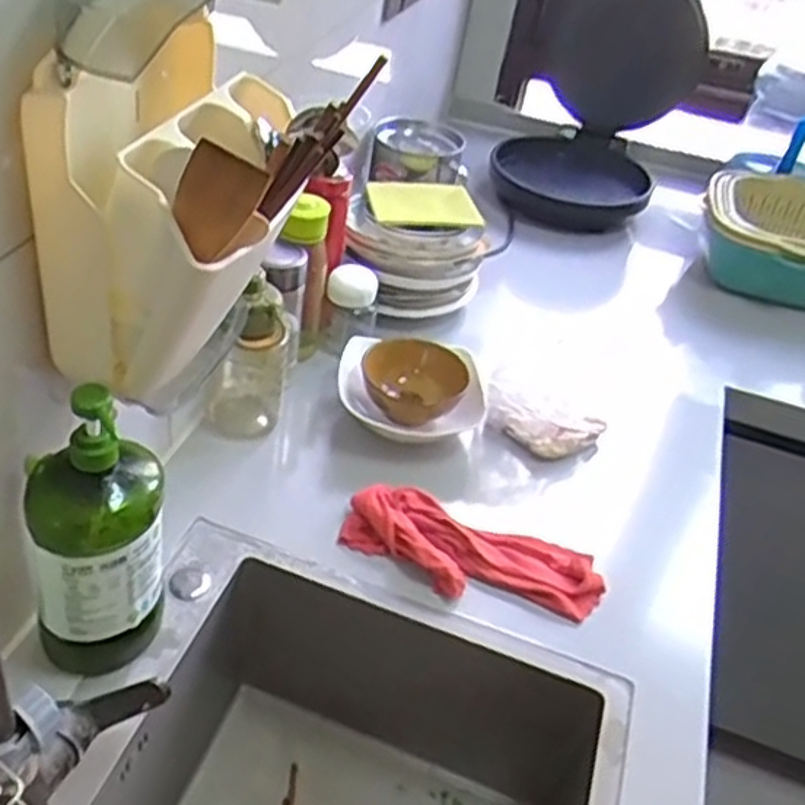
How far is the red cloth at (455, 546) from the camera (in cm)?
89.3
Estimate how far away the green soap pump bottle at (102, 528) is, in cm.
70.5
